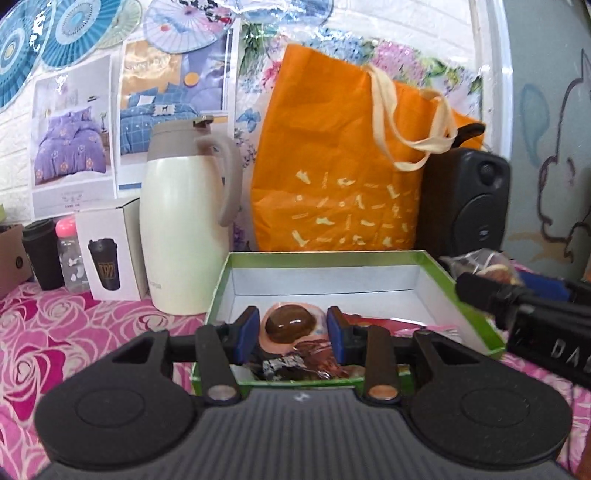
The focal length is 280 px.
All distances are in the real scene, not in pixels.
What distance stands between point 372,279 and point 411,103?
0.289m

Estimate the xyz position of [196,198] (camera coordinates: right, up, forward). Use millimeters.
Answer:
(-136, 59, 324)

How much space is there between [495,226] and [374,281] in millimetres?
218

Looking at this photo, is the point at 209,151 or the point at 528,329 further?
the point at 209,151

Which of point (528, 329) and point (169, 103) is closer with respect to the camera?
point (528, 329)

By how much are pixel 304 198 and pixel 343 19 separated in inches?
13.07

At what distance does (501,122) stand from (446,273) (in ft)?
1.316

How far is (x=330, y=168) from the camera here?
14.81 inches

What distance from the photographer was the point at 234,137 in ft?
1.306

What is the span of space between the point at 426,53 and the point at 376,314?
0.475 metres

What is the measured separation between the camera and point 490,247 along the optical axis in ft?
1.210

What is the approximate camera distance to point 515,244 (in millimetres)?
579

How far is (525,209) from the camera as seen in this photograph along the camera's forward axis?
1.805ft

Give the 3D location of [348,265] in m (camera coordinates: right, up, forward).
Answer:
(0.061, -0.028, 0.383)

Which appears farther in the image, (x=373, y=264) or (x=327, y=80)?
(x=373, y=264)

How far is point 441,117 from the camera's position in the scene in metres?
0.348

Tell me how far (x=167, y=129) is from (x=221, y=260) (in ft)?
0.625

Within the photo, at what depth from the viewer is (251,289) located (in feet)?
1.260

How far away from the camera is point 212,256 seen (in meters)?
0.349

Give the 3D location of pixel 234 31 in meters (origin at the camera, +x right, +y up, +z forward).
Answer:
(-0.113, 0.343, 0.332)

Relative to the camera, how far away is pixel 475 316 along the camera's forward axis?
0.252 meters
